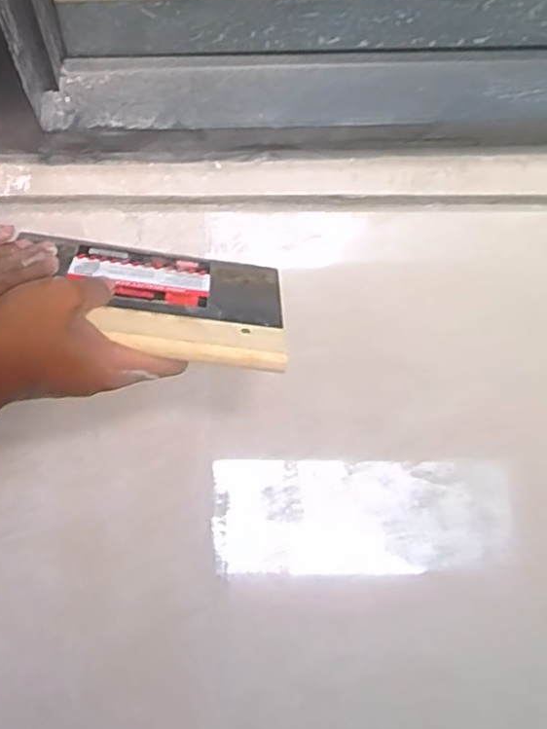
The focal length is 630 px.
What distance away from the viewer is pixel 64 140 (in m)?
0.403

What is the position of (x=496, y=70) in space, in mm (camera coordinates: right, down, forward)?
(149, -204, 447)

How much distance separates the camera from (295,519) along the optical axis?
18.30 inches

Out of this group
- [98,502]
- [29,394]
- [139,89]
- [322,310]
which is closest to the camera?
[29,394]

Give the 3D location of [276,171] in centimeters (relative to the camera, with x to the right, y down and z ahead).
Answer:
(0.1, -14.4, 46.0)

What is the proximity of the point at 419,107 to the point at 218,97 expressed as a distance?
0.137 meters

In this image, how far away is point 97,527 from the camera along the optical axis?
44.1 cm

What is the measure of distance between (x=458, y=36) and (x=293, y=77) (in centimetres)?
12.0

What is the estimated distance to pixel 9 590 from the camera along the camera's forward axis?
1.408 feet

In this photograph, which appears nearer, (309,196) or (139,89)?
(139,89)

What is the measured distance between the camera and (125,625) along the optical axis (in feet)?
1.447

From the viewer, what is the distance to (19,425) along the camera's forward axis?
43.3cm

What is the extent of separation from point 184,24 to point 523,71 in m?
0.234

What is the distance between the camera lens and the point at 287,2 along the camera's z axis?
1.390 feet

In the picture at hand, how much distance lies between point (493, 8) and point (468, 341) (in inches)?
9.24

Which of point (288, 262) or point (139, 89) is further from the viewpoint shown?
point (288, 262)

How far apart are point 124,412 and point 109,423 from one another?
0.013 meters

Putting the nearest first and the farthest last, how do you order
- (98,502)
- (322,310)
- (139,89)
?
1. (139,89)
2. (98,502)
3. (322,310)

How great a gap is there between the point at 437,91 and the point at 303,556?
0.332 m

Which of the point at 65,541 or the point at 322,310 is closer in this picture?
the point at 65,541

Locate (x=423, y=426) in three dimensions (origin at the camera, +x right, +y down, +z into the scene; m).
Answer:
(0.102, 0.041, 0.485)

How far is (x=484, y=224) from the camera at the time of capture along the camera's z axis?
50.8cm

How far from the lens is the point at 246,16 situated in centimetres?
41.8
